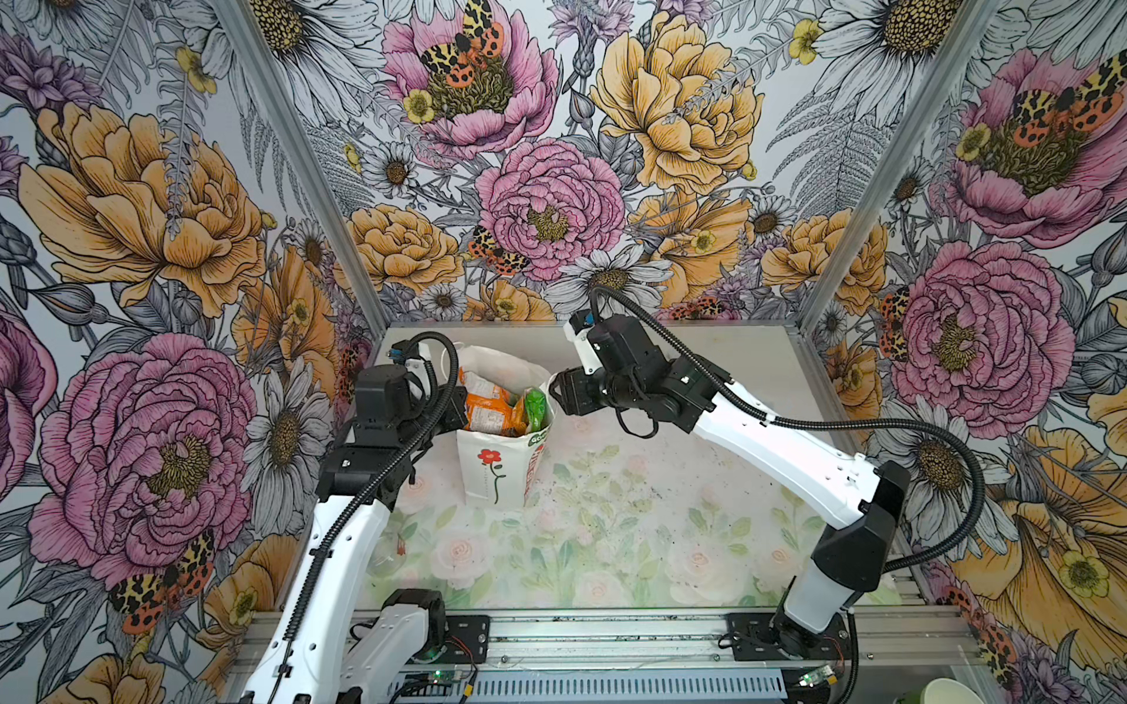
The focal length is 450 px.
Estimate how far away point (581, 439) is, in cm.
101.7
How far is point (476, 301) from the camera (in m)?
1.205
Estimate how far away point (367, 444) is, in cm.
53.5
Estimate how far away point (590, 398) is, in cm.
64.6
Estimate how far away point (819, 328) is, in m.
1.230
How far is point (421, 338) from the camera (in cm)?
59.7
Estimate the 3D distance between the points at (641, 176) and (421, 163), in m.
0.461
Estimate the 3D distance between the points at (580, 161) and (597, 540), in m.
0.767
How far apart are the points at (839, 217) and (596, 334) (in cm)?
82.0
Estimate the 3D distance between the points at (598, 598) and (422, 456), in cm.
41.9
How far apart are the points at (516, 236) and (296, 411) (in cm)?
60.0
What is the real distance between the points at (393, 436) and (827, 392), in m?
1.069
